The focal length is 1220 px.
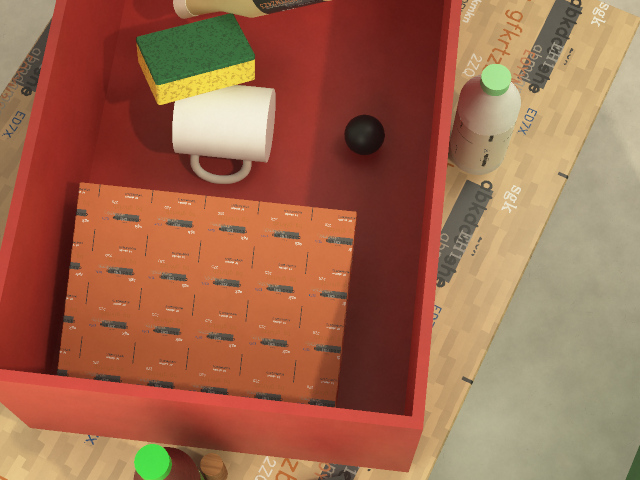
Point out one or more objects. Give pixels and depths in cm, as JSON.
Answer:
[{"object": "bottle", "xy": [484, 121], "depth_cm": 126.0}, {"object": "cylinder", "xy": [213, 467], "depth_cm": 120.7}]

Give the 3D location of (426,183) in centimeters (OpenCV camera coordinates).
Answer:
(12.0, -6.4, 137.1)

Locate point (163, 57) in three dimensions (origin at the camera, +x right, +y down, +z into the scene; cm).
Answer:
(-16.5, -19.2, 128.3)

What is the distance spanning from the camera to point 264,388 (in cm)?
123.3

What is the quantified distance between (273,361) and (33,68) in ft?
1.568

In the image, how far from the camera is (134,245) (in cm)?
124.6

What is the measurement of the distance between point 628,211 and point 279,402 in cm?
128.5

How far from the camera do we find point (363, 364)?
1299 millimetres

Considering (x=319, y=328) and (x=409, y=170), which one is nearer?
(x=319, y=328)

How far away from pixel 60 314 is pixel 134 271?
12.5cm

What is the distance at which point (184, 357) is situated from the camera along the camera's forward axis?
4.063 ft

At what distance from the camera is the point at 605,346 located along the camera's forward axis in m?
2.104

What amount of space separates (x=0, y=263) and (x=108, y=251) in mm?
154

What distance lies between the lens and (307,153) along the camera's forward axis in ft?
4.547

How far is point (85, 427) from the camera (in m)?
1.241

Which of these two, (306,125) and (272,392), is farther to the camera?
(306,125)

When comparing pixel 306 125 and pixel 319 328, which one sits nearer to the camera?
pixel 319 328

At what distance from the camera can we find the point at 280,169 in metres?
1.380
